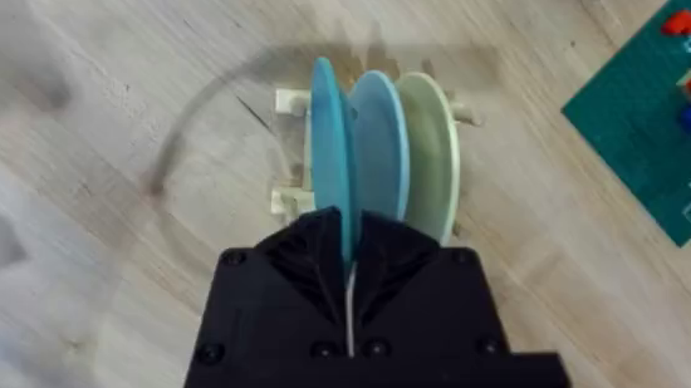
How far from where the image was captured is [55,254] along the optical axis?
314 millimetres

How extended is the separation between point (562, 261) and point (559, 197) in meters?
0.05

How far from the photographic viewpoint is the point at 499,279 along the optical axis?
1.186ft

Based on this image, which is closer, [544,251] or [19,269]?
[19,269]

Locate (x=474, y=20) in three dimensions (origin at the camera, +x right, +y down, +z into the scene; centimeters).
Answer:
(8.7, -11.8, 31.1)

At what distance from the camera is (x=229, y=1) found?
289 millimetres

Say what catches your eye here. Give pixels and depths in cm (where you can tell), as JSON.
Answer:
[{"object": "dish rack", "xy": [285, 197], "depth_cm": 30.8}, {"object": "cream plate", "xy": [436, 155], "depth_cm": 22.0}, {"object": "turquoise plate", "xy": [327, 129]}, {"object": "light-blue plate", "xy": [380, 137], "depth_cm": 22.7}]

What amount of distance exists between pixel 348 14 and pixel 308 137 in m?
0.09

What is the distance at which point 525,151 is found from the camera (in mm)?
338

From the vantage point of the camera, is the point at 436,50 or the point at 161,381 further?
the point at 161,381

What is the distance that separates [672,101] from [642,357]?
0.22 m

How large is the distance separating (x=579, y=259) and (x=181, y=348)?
31.5cm

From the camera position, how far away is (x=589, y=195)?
35.3 centimetres

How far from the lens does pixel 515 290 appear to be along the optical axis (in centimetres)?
36.6

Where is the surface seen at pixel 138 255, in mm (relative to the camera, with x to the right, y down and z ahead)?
(-144, 43, 321)

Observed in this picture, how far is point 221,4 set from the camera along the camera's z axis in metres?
0.29

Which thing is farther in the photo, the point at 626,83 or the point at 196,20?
the point at 626,83

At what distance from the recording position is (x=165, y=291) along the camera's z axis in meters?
0.33
